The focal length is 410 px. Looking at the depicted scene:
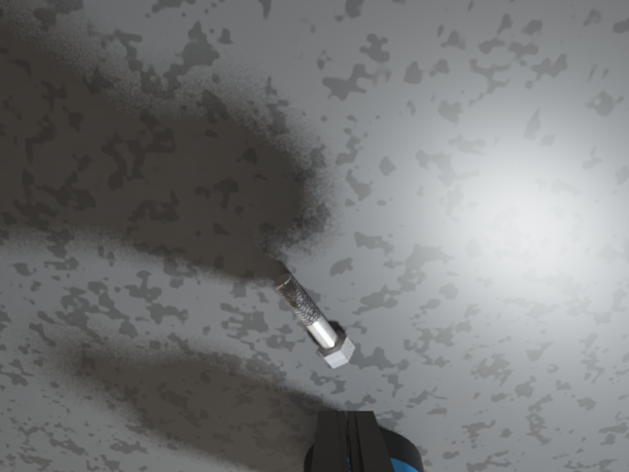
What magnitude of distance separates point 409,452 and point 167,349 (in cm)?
12.3

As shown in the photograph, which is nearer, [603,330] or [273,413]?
[603,330]

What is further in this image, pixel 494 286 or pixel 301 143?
pixel 494 286

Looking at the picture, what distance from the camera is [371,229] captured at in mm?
153

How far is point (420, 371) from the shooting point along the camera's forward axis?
0.18 m

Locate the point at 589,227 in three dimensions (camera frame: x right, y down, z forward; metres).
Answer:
(0.100, -0.003, 0.150)

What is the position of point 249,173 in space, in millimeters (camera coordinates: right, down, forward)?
(-23, -22, 144)

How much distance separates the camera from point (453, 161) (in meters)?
0.14

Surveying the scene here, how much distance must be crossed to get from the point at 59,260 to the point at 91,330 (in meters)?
0.04

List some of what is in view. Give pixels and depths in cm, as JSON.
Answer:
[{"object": "bolt", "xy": [306, 311], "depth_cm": 15.9}]

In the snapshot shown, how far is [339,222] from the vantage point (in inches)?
5.97

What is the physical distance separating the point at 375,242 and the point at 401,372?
0.07 m

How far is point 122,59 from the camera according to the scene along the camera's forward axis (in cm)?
12.8

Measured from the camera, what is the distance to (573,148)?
0.450 feet

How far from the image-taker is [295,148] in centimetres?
14.0

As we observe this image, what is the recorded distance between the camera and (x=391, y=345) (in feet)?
0.58

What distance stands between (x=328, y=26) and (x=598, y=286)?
0.14 metres

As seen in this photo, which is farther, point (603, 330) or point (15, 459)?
point (15, 459)
